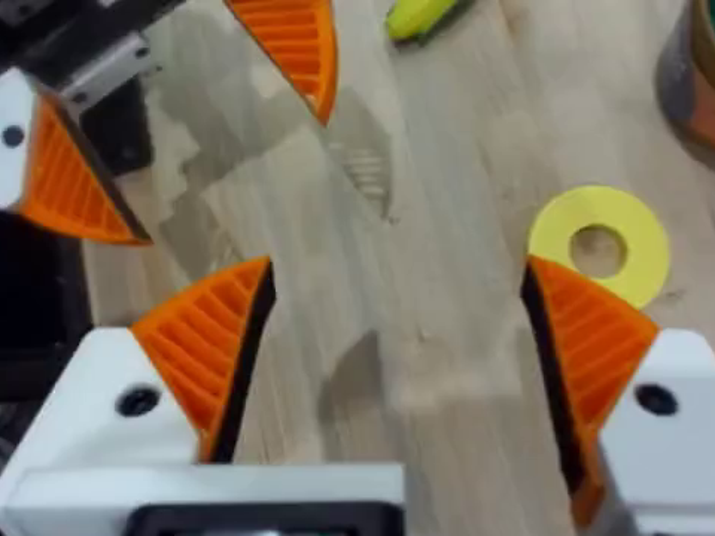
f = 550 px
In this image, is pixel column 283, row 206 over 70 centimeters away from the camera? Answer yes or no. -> No.
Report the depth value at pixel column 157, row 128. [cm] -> Seen from the camera, pixel column 157, row 128 lies at a depth of 45.5 centimeters.
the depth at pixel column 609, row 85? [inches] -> The range from the camera to pixel column 609, row 85 is 15.2 inches.
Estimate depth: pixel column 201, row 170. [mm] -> From the viewpoint of this photo, pixel column 201, row 170 is 439 millimeters away.
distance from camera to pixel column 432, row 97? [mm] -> Measured from the camera, pixel column 432, row 97 is 411 millimeters away.
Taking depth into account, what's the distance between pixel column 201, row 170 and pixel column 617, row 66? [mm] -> The straight-line distance between pixel column 201, row 170 and pixel column 617, row 66 is 325 millimeters.
